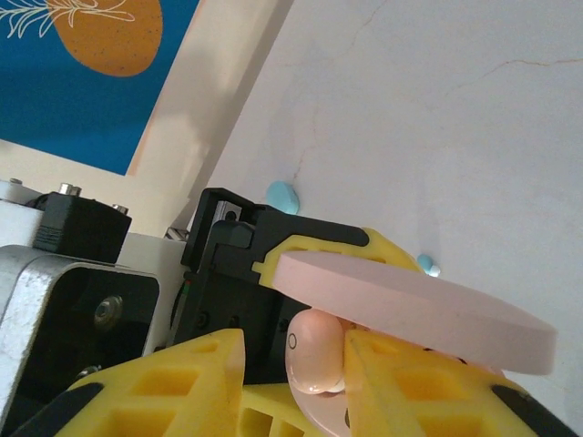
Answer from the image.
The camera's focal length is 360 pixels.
- the spot at pixel (96, 125) range from camera: 57 cm
- the spot at pixel (471, 157) camera depth: 38 cm
- more remote of the spot at pixel (98, 157) and the spot at pixel (199, 320): The spot at pixel (98, 157)
- further back: the spot at pixel (222, 89) or the spot at pixel (294, 169): The spot at pixel (222, 89)
- the spot at pixel (294, 169) distance from the spot at pixel (199, 320): 43 cm
- camera range to the spot at pixel (46, 239): 9 cm
